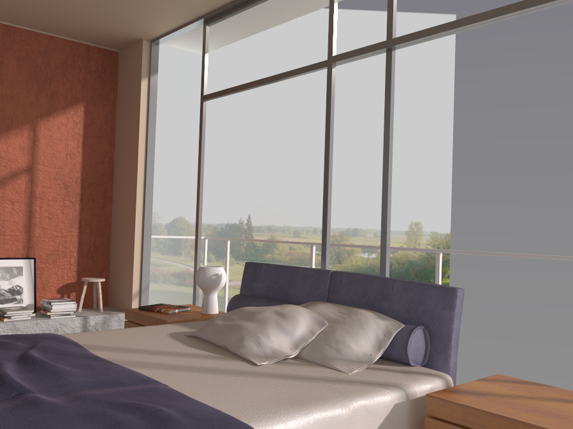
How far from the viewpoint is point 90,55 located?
6.18 metres

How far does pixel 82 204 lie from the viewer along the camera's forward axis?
613 centimetres

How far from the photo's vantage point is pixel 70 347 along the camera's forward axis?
2723 mm

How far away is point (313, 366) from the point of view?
2576 millimetres

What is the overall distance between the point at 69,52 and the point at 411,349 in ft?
16.6

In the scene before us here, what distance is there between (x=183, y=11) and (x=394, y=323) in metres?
3.71

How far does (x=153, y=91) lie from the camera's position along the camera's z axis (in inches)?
237

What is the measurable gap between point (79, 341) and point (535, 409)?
218 cm

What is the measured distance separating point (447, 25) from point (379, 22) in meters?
21.3

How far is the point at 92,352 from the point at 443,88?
22.6m

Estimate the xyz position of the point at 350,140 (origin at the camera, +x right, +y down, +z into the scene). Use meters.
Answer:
(2.63, -3.03, 23.08)

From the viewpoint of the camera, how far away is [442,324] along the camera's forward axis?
2.70 meters

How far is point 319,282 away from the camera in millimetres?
3365

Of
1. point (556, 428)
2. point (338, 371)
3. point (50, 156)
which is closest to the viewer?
point (556, 428)

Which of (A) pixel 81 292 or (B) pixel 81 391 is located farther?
(A) pixel 81 292

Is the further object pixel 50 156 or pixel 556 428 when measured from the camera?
pixel 50 156

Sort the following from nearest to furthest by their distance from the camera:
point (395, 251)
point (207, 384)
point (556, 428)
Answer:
point (556, 428)
point (207, 384)
point (395, 251)

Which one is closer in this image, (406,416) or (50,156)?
(406,416)

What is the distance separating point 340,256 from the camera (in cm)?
2293

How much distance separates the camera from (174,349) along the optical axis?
2.83 meters

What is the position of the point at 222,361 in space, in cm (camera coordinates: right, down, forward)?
(-30, 68, 261)

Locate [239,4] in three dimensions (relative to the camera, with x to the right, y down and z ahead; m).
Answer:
(-0.40, -1.82, 4.89)

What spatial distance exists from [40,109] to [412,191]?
1888 centimetres
